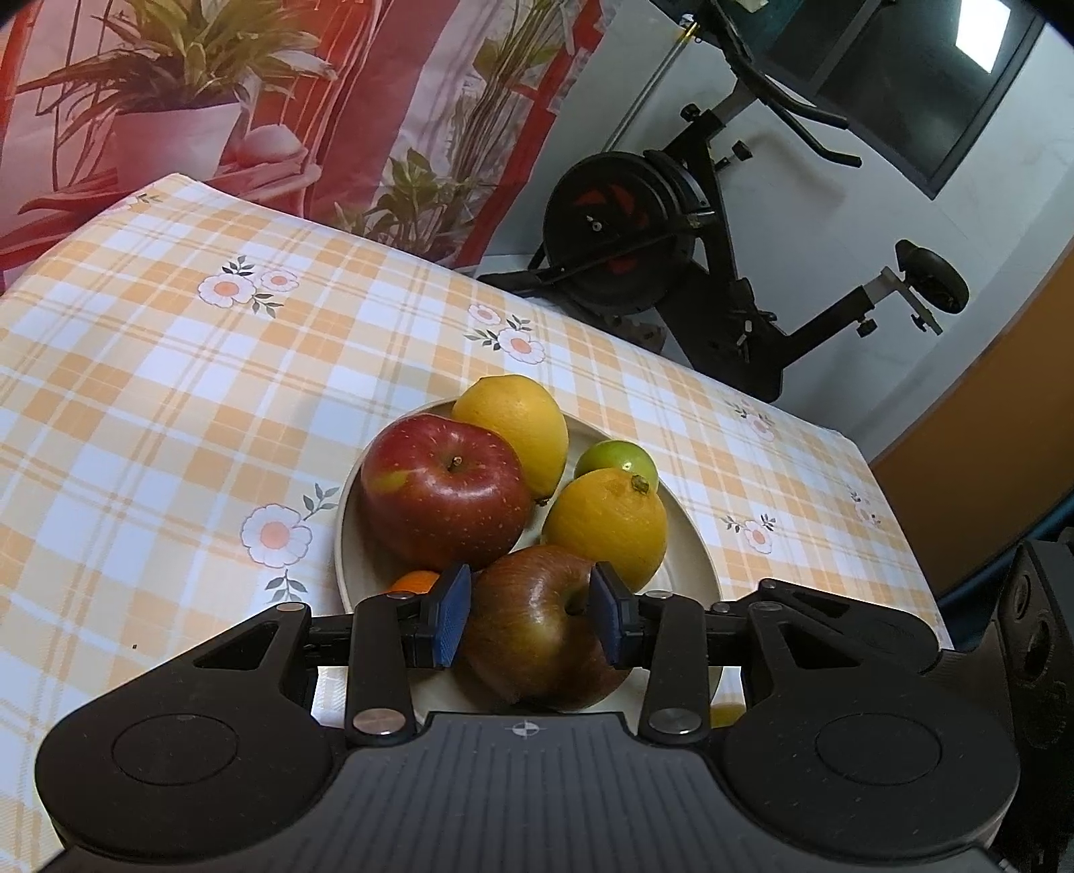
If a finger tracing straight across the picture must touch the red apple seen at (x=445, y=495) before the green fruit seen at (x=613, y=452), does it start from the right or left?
left
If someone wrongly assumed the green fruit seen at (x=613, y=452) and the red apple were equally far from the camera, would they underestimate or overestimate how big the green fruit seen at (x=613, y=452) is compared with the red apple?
underestimate
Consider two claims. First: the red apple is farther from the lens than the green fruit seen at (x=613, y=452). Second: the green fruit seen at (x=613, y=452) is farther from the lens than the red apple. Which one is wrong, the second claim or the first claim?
the first claim
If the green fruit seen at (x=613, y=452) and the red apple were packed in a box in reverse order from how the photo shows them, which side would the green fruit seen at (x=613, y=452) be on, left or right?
left
